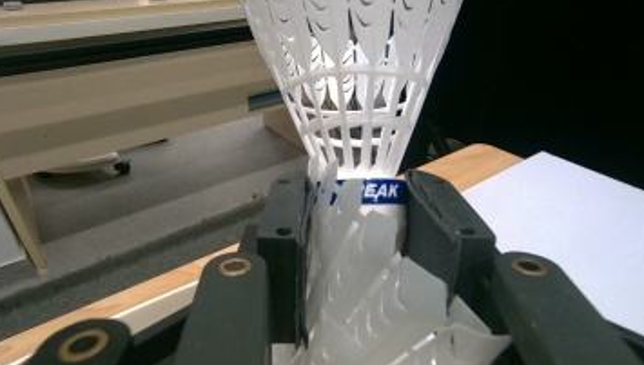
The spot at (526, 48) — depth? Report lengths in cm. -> Depth: 121.3 cm.
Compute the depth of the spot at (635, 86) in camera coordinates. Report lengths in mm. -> Its depth is about 976 mm.
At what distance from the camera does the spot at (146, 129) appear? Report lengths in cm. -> Somewhere near 128.0 cm.
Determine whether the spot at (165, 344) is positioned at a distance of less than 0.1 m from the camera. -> Yes
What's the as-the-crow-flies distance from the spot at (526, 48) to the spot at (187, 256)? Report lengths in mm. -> Estimated: 1262 mm.
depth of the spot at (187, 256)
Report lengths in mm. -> Estimated at 1290 mm.
